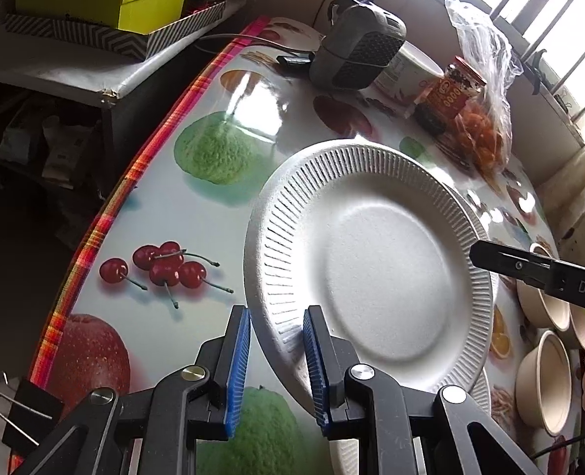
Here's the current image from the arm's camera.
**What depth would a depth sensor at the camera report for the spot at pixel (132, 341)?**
6.1 in

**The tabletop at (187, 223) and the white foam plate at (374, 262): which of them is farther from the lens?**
the tabletop

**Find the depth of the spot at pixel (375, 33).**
11.4 in

